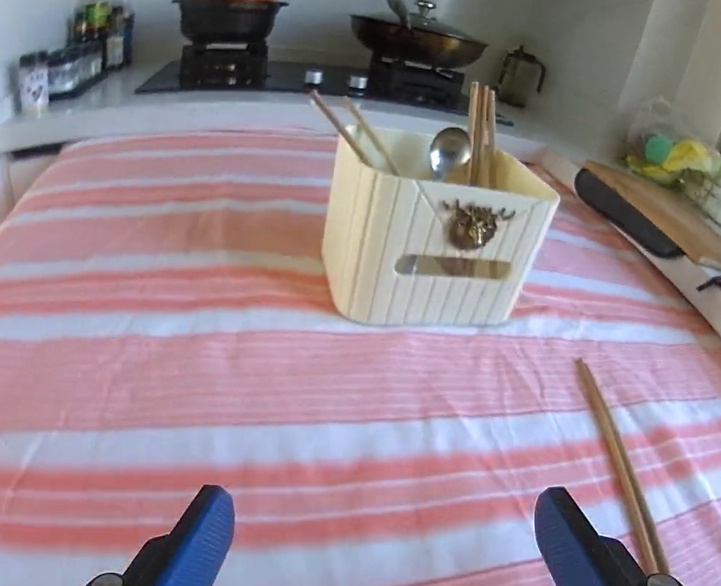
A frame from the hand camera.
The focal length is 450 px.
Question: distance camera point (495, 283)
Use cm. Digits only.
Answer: 35.3

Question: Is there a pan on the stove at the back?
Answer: Yes, there is.

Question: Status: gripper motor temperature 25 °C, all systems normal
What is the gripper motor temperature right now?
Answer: 25 °C

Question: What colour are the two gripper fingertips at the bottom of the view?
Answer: Blue and black

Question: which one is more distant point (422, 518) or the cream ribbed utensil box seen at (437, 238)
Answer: cream ribbed utensil box seen at (437, 238)

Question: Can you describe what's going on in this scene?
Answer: A gripper faces a surface covered with a pink and white striped cloth, where a cream container holds chopsticks and a spoon. A pair of chopsticks lies on the cloth to the right. Behind it is a kitchen counter with pans on a stove and a row of jars on the left.

